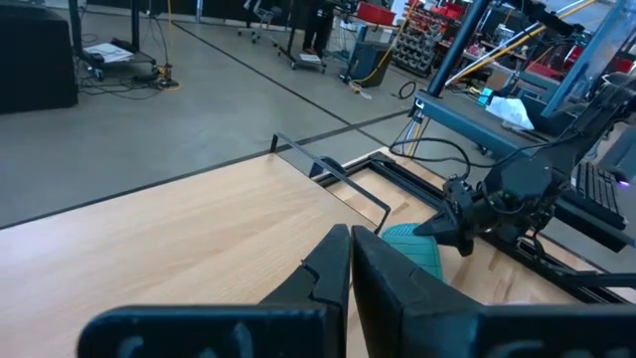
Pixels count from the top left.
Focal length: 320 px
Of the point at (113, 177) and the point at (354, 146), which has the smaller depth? the point at (113, 177)
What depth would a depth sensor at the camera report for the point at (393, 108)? 4.46 m
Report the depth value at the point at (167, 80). 3.28 m
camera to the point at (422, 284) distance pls 0.07 m
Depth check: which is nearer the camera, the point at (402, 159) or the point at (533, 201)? the point at (533, 201)
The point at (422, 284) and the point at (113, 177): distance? 2.32 m
